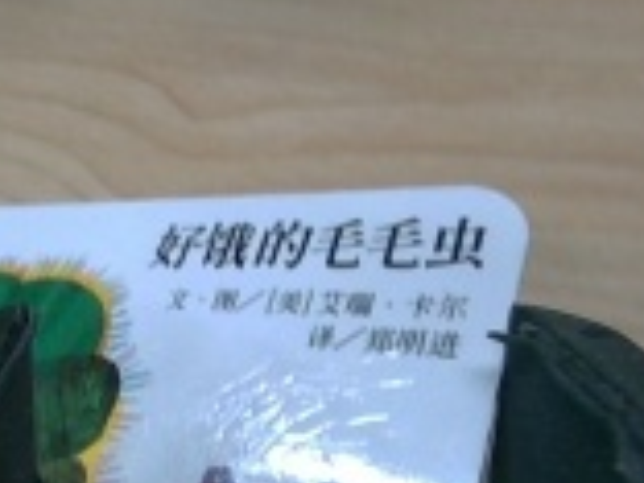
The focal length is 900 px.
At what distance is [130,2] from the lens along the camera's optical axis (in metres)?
0.236

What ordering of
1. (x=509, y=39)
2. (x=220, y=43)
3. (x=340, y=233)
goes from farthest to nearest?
1. (x=220, y=43)
2. (x=509, y=39)
3. (x=340, y=233)

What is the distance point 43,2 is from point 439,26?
0.116m

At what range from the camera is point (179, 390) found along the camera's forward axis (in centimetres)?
10.7

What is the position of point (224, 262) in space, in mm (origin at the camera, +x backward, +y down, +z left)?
(-126, 3, 14)

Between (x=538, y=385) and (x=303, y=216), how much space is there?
51mm

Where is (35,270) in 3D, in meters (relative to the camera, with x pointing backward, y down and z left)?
(-0.145, 0.005, 0.048)

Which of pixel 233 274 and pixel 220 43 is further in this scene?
pixel 220 43

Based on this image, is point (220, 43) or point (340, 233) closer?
point (340, 233)

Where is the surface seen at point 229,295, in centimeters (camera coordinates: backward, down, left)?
(-11.9, 0.7, 1.3)

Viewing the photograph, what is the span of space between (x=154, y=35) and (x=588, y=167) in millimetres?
112

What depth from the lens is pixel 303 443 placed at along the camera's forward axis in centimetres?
9.7

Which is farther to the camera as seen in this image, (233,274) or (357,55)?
(357,55)

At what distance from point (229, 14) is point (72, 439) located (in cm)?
13.7

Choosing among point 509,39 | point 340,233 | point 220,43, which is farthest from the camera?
point 220,43

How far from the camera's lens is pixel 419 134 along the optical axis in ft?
0.589

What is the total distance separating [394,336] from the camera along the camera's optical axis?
0.103 m

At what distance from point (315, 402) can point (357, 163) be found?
0.087 m

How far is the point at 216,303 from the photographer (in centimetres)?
11.9

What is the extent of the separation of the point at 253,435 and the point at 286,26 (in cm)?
13.3

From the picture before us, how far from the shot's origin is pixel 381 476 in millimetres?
92

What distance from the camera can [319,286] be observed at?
11.5 cm

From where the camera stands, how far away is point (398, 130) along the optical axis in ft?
0.598
